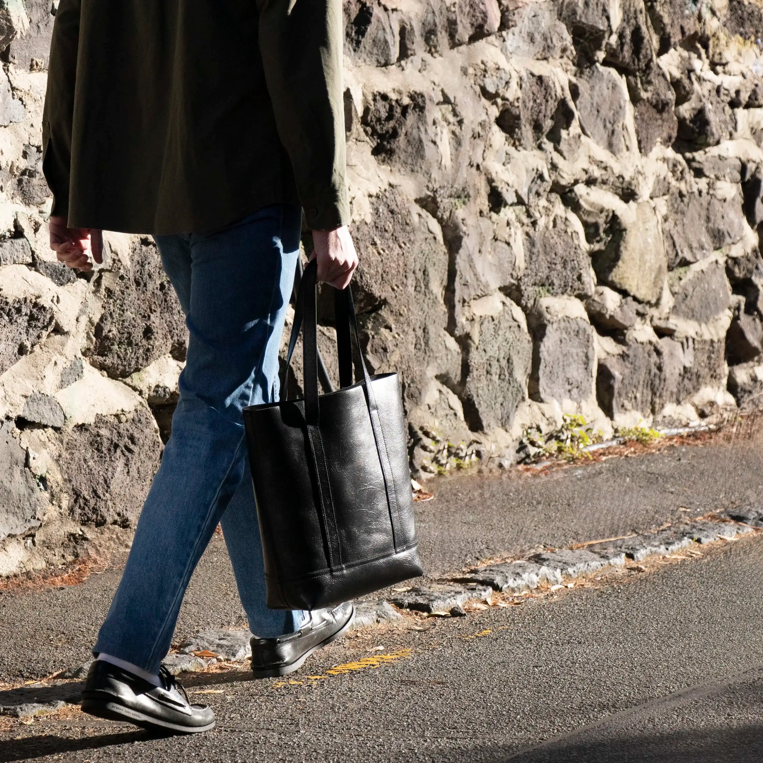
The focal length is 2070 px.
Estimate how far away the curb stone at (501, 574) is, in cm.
602.0
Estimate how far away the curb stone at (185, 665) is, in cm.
482.0
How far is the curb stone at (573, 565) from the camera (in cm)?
628.5
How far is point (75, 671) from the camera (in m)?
4.72
